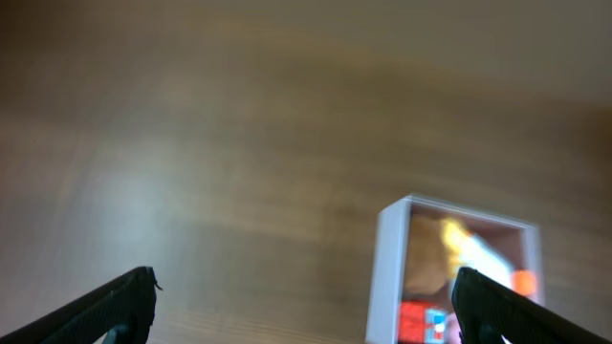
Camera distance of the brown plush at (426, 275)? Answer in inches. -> 15.6 in
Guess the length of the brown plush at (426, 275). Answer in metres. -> 0.100 m
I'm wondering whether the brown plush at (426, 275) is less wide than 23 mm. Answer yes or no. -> No
